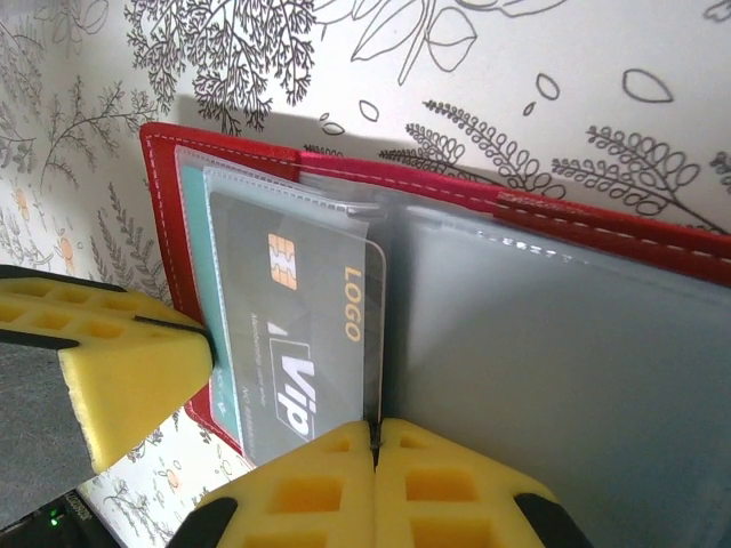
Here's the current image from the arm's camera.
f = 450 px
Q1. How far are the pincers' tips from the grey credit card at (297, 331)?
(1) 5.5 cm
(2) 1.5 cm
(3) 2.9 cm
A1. (3) 2.9 cm

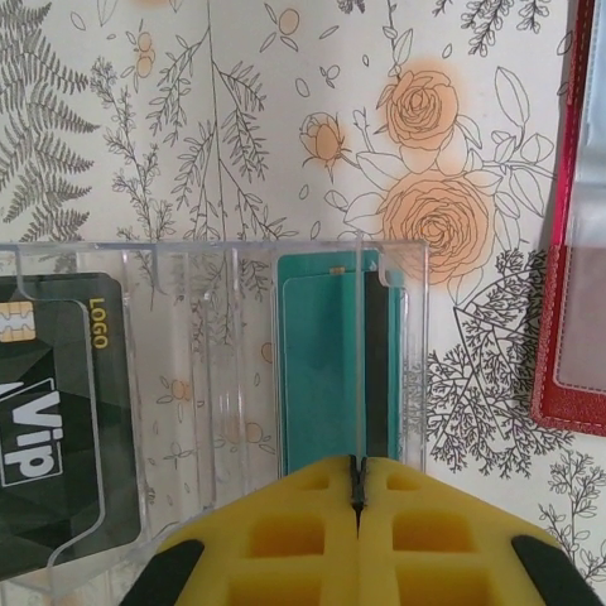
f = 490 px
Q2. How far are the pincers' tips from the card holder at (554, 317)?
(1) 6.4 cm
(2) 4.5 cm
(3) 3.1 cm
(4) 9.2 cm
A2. (4) 9.2 cm

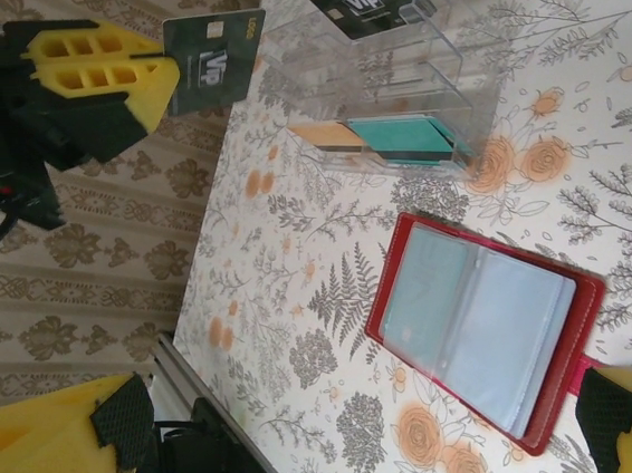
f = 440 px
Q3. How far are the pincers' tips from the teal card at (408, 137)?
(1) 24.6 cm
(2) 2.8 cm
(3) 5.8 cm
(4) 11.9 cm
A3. (1) 24.6 cm

